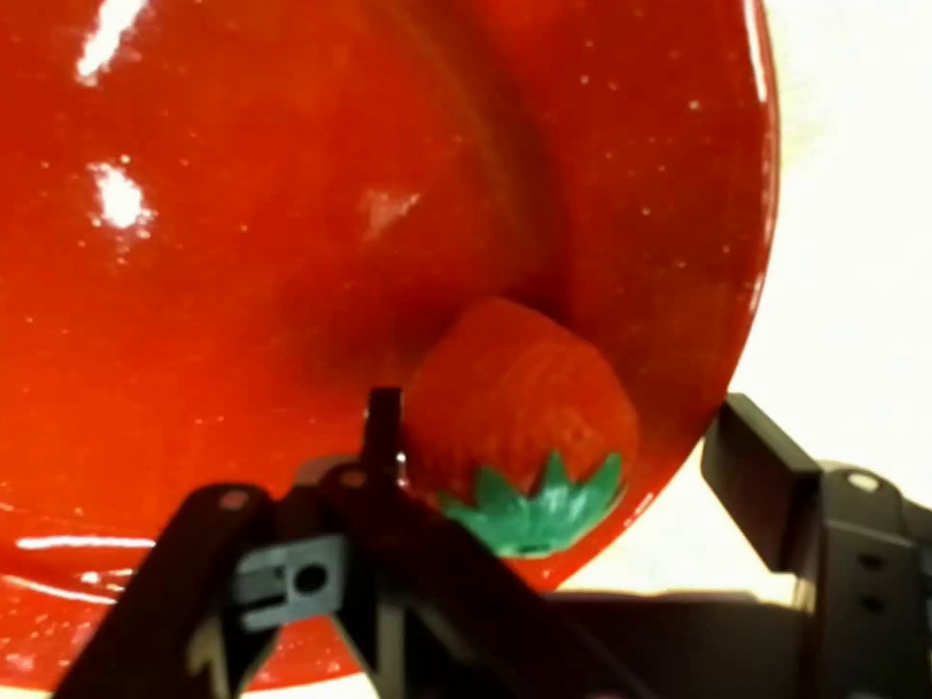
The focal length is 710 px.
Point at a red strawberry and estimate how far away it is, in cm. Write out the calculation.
Location: (517, 408)
Edge pixels: (425, 358), (616, 506)
Span in pixels = √((616 - 425)² + (506 - 358)²) = 242 px
Real span ≈ 4.6 cm
Depth = focal length × real span / span in pixels = 710 × 4.6 / 242 = 13.5 cm
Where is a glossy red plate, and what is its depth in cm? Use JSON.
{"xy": [95, 340], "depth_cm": 15.8}
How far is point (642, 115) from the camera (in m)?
0.13
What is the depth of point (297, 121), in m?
0.13
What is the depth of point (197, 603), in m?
0.09
